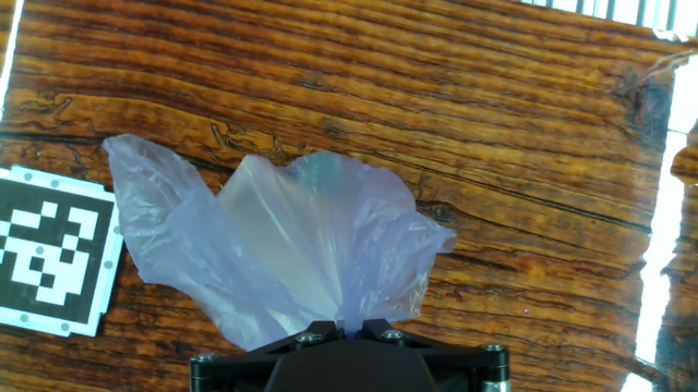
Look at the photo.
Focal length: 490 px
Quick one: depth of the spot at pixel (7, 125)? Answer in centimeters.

60.6 cm

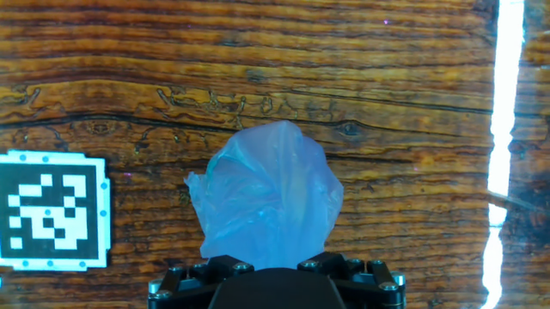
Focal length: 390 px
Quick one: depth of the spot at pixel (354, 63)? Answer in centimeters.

61.2 cm

